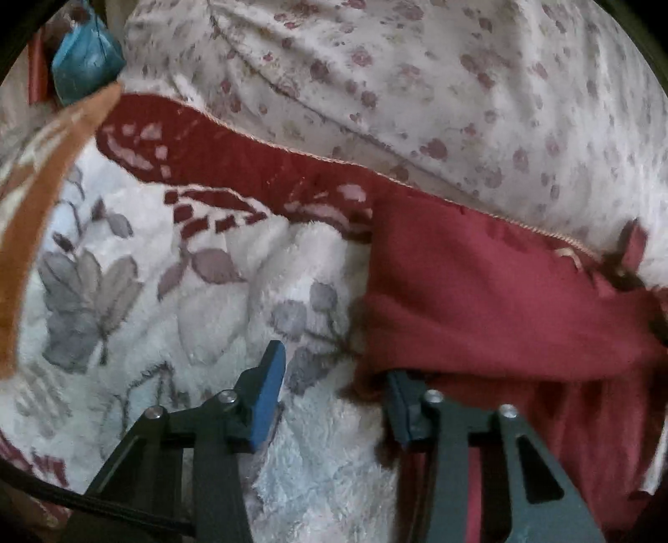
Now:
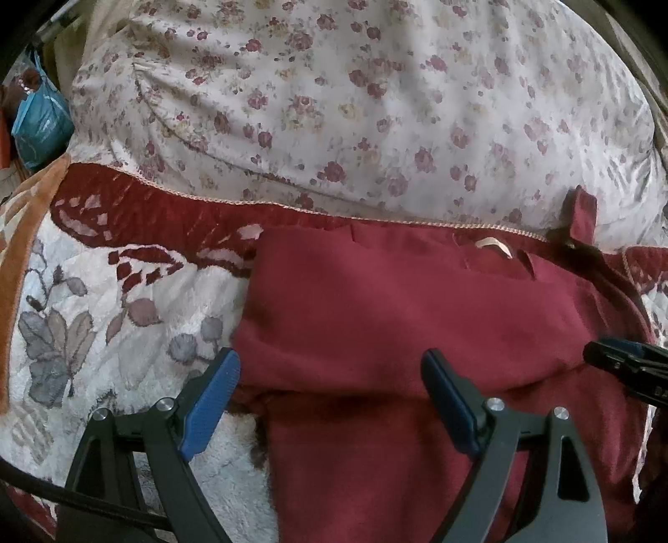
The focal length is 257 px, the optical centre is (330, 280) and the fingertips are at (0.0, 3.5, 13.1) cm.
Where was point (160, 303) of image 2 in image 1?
[239, 257]
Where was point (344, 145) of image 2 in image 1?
[451, 125]
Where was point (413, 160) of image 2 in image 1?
[512, 157]
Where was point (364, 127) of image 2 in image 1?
[472, 113]
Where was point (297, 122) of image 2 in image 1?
[405, 89]
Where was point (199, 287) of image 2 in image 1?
[305, 245]
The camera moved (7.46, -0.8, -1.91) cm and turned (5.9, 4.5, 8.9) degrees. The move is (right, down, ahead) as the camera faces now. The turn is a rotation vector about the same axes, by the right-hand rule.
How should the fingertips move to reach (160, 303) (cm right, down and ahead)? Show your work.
Match in image 1: (239, 257)
Lens distortion: too large to triangulate
Depth by eye ≈ 20.1 cm
Right of the camera ≈ -15.9 cm
Down from the camera ≈ 2.1 cm
Offset = (right, down, depth) - fingertips = (-15.9, 2.1, 20.1) - (0.0, 3.5, 13.1) = (-15.9, -1.4, 7.0) cm
Between the fingers? no
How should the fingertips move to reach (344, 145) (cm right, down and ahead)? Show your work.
Match in image 1: (451, 125)
Lens distortion: too large to triangulate
Depth by eye ≈ 27.6 cm
Right of the camera ≈ 1.7 cm
Down from the camera ≈ -16.1 cm
Offset = (right, down, depth) - fingertips = (1.7, -16.1, 27.6) - (0.0, 3.5, 13.1) = (1.7, -19.6, 14.5) cm
Between the fingers? no
